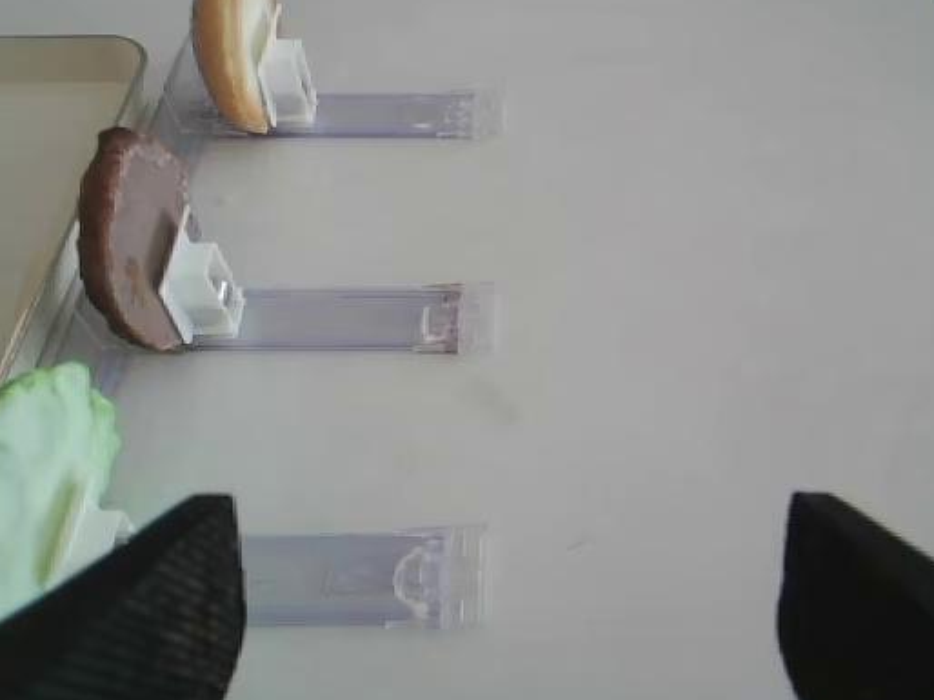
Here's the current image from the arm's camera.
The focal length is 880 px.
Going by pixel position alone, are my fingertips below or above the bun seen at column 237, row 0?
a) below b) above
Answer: a
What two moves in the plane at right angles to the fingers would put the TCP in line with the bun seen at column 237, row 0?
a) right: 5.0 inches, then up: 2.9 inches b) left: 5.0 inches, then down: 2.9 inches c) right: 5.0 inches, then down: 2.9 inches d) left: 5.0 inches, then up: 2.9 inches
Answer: d
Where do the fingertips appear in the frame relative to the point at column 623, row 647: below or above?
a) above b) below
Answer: a
